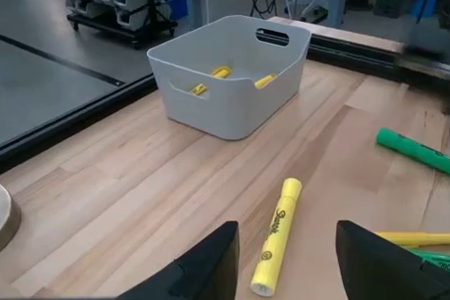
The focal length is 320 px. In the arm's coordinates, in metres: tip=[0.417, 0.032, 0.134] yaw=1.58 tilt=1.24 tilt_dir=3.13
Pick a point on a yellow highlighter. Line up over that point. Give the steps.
Yellow highlighter: at (274, 236)
Spot straight below the gripper: below the image
Offset right in the image ≈ 0.008 m
Offset up in the image ≈ 0.103 m
Image right, in the arm's axes = (cos(yaw), sin(yaw)) = (cos(1.58), sin(1.58)) = (-0.009, 1.000)
Image up, in the arm's axes = (-sin(yaw), cos(yaw)) = (-1.000, -0.009)
Move = offset right * image right + offset up * image up = 0.008 * (-0.009, 1.000) + 0.103 * (-1.000, -0.009) = (-0.103, 0.007) m
New position = tip + move = (0.417, 0.032) + (-0.103, 0.007) = (0.314, 0.039) m
Length of the move = sqrt((-0.103)^2 + 0.007^2) = 0.103 m
Lined up already (within 0.02 m)? 0.103 >= 0.02, so no
